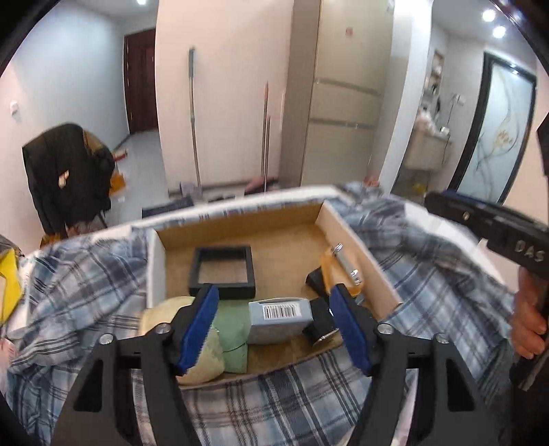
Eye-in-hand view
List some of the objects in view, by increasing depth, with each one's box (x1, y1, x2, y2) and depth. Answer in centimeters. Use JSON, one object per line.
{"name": "cardboard box", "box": [247, 297, 313, 345], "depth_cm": 14.2}
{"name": "green pouch", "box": [213, 300, 249, 373], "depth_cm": 19.5}
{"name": "black small box", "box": [188, 246, 256, 300], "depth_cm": 20.3}
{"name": "cardboard box", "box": [147, 202, 401, 385], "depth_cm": 29.0}

